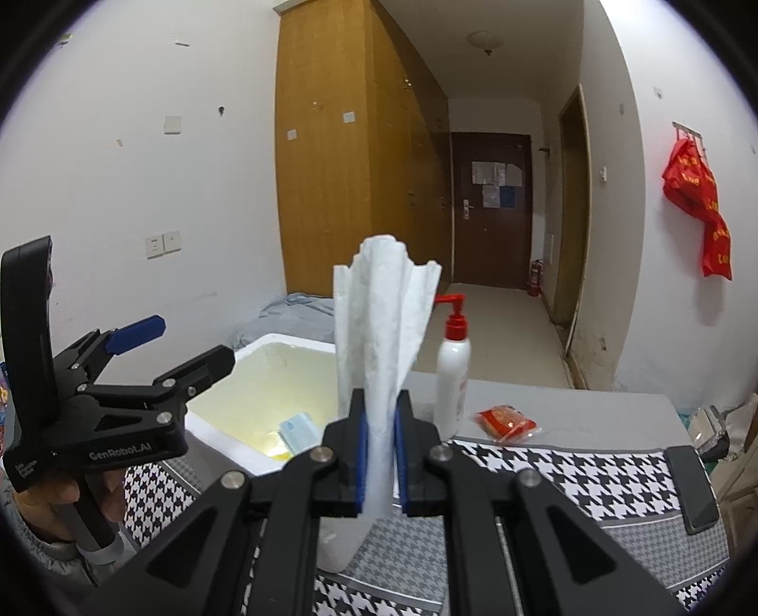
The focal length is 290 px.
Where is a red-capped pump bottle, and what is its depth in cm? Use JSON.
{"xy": [453, 370], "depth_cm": 33.1}
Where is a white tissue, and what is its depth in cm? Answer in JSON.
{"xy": [384, 332], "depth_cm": 11.1}
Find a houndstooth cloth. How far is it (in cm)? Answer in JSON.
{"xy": [569, 474], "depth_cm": 27.6}
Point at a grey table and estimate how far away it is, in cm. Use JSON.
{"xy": [592, 403], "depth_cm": 38.9}
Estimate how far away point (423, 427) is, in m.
0.095
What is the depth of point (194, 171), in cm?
95.3
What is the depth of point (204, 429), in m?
0.178
